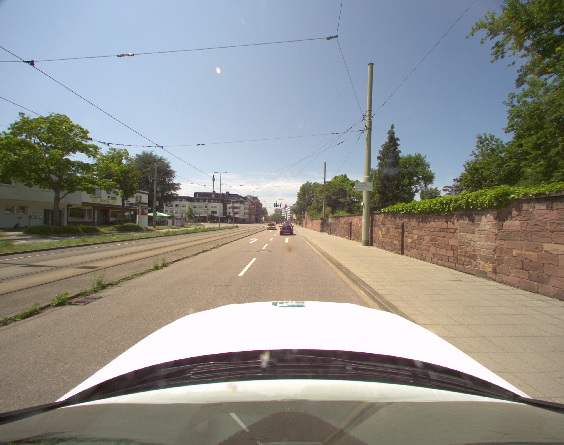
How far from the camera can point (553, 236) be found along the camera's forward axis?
3.88 m

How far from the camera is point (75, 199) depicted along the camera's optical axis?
28551mm

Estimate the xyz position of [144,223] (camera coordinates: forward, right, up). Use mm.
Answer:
(32224, -21582, -283)

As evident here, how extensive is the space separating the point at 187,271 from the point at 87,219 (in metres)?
38.0

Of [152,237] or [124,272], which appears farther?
[152,237]

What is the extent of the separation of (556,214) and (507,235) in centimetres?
93

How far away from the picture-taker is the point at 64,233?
65.0 feet

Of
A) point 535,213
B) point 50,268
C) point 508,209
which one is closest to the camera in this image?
point 535,213

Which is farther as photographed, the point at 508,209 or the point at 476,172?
the point at 476,172

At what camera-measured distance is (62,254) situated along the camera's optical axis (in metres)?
8.98

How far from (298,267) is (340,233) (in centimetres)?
1335

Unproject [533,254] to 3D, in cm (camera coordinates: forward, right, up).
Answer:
(418, 491, -65)

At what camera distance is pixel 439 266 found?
6433 millimetres

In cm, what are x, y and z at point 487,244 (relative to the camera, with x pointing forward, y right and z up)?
(514, 491, -57)

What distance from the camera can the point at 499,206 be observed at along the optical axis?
4.89 m

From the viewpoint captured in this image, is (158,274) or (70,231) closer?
(158,274)

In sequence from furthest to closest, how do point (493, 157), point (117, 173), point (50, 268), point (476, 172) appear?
point (117, 173)
point (476, 172)
point (493, 157)
point (50, 268)

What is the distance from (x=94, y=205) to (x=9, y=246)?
3080 centimetres

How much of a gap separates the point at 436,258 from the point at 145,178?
58.9 metres

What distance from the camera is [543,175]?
25.6ft

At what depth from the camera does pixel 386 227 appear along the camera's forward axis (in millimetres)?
10466

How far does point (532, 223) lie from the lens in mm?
4225

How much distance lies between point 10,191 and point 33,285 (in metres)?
28.6
